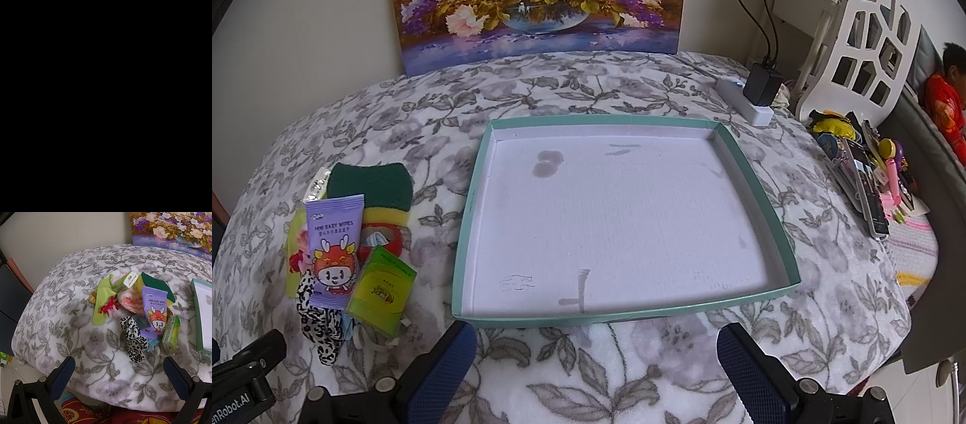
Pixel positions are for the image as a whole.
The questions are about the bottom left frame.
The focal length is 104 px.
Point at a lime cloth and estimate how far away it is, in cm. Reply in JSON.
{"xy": [102, 299], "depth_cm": 26.8}
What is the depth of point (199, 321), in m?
0.197
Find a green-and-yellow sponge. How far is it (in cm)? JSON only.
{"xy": [155, 285], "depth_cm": 20.9}
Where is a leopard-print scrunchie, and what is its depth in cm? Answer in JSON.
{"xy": [134, 339], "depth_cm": 17.9}
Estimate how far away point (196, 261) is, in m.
0.330
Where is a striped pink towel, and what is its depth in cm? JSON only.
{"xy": [131, 299], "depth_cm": 21.4}
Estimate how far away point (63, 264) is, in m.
0.481
